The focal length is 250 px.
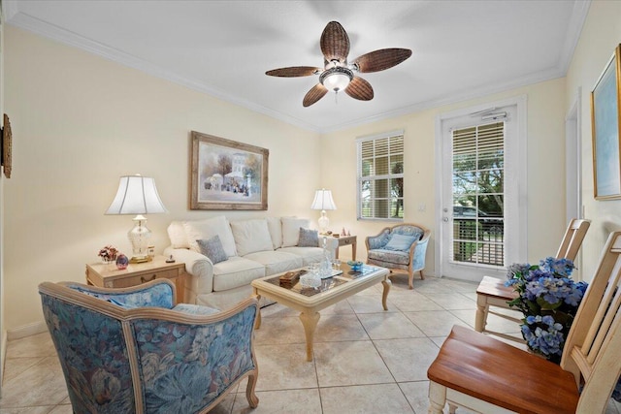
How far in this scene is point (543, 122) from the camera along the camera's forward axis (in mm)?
3018

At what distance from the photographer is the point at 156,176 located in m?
2.89

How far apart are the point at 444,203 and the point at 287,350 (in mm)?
3087

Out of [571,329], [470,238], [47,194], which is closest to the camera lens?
[571,329]

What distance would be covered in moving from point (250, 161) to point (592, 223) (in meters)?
3.66

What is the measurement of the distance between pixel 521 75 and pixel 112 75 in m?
4.58

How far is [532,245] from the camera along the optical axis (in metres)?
3.11

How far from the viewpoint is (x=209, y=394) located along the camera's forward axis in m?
1.14

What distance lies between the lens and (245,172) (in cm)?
373

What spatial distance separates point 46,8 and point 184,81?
1222 millimetres

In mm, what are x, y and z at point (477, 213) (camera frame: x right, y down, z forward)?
(2358, 96, 3551)

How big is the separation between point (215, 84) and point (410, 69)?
2393mm

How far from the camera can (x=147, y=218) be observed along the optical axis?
9.26ft

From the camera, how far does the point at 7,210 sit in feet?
6.61

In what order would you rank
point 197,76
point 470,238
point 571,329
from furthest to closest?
point 470,238
point 197,76
point 571,329

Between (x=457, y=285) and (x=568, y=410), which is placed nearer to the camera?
(x=568, y=410)

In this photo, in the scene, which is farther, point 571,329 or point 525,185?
point 525,185

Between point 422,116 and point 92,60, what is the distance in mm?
4122

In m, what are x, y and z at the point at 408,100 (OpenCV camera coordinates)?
(1.45, -1.59, 3.74)

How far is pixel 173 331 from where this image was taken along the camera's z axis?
3.17ft

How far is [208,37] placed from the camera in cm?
234

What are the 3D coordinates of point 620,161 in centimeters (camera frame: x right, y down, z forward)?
(162, -24, 132)

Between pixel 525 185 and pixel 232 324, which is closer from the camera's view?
pixel 232 324
